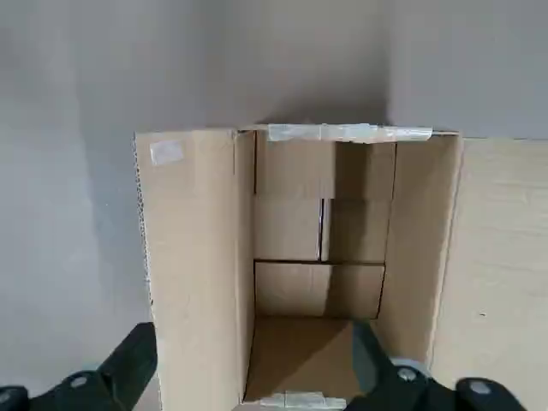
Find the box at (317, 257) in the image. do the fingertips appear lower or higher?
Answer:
lower
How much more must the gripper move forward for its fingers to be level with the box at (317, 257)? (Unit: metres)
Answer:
0.378 metres
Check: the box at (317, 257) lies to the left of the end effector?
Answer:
no
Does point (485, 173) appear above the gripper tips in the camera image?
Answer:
yes
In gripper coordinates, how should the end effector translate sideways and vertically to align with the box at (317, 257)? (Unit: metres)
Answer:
right 0.075 metres; down 0.071 metres
